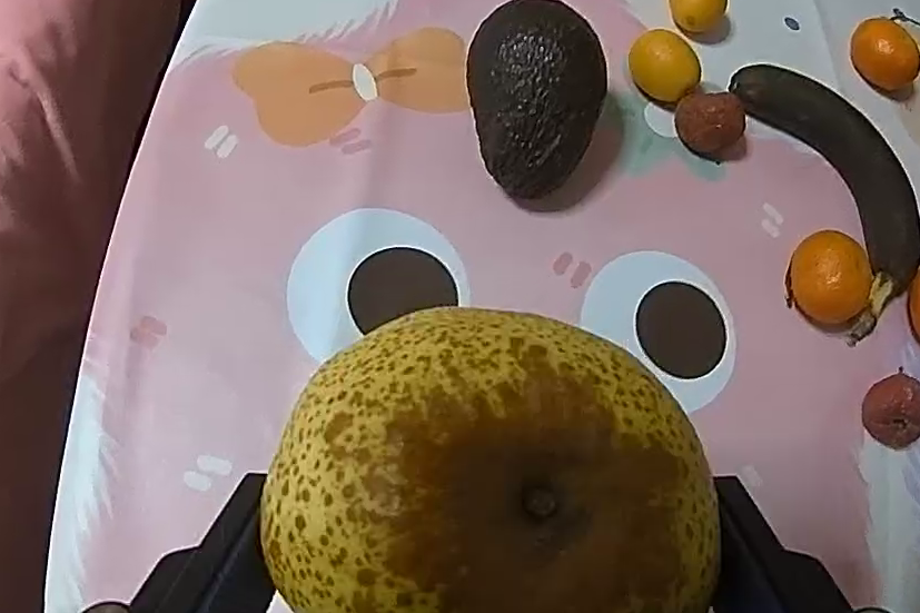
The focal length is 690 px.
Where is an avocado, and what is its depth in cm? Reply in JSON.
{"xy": [538, 80], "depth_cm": 24.3}
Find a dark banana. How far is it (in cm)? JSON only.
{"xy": [785, 100], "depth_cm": 30.5}
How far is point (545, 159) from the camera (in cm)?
25.2
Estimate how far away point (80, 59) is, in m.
0.45
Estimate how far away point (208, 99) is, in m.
0.27
